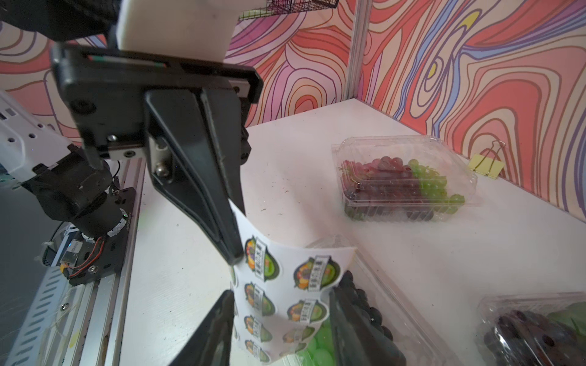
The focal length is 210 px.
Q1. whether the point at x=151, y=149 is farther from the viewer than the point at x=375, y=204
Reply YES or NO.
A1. NO

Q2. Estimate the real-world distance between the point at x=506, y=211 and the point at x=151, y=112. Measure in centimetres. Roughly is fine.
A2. 54 cm

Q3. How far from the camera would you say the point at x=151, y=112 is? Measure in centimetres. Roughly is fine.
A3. 10 cm

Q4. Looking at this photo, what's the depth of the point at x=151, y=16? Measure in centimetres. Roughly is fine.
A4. 9 cm

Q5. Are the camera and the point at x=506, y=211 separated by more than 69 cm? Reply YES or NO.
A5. NO

